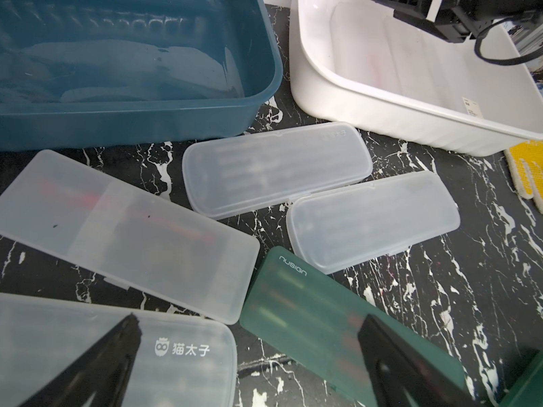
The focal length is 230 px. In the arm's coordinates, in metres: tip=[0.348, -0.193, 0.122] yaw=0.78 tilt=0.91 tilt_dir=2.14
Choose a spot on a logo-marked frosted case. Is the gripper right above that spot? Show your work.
Logo-marked frosted case: pixel (39, 351)
Spot straight below the gripper: (223, 317)
Gap right in the image ~ -0.123 m
Gap up in the image ~ -0.019 m
Image right, in the arm's axes = (cos(yaw), sin(yaw)) = (cos(0.78), sin(0.78)) = (0.711, 0.703)
Image up, in the arm's axes = (-sin(yaw), cos(yaw)) = (-0.703, 0.711)
Move = gap right * image right + gap up * image up = -0.123 * (0.711, 0.703) + (-0.019) * (-0.703, 0.711) = (-0.074, -0.100) m
Goal = tip + move = (0.348, -0.193) + (-0.074, -0.100) = (0.274, -0.293) m
Length of the move = sqrt((-0.074)**2 + (-0.100)**2) = 0.124 m
Lined up (within 0.02 m)? 0.124 >= 0.02, so no
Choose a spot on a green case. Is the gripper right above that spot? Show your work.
Green case: pixel (304, 317)
Spot straight below the gripper: (223, 317)
Gap right in the image ~ 0.067 m
Gap up in the image ~ -0.002 m
Image right, in the arm's axes = (cos(yaw), sin(yaw)) = (cos(0.78), sin(0.78)) = (0.711, 0.703)
Image up, in the arm's axes = (-sin(yaw), cos(yaw)) = (-0.703, 0.711)
Move = gap right * image right + gap up * image up = 0.067 * (0.711, 0.703) + (-0.002) * (-0.703, 0.711) = (0.049, 0.046) m
Goal = tip + move = (0.348, -0.193) + (0.049, 0.046) = (0.397, -0.147) m
Length of the move = sqrt(0.049**2 + 0.046**2) = 0.067 m
Lined up (within 0.02 m)? 0.067 >= 0.02, so no
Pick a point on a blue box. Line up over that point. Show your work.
Blue box: pixel (92, 116)
Spot straight below the gripper: (223, 317)
Gap right in the image ~ -0.106 m
Gap up in the image ~ 0.125 m
Image right, in the arm's axes = (cos(yaw), sin(yaw)) = (cos(0.78), sin(0.78)) = (0.711, 0.703)
Image up, in the arm's axes = (-sin(yaw), cos(yaw)) = (-0.703, 0.711)
Move = gap right * image right + gap up * image up = -0.106 * (0.711, 0.703) + 0.125 * (-0.703, 0.711) = (-0.163, 0.014) m
Goal = tip + move = (0.348, -0.193) + (-0.163, 0.014) = (0.185, -0.179) m
Length of the move = sqrt((-0.163)**2 + 0.014**2) = 0.164 m
Lined up before moving (within 0.02 m)? 0.164 >= 0.02, so no
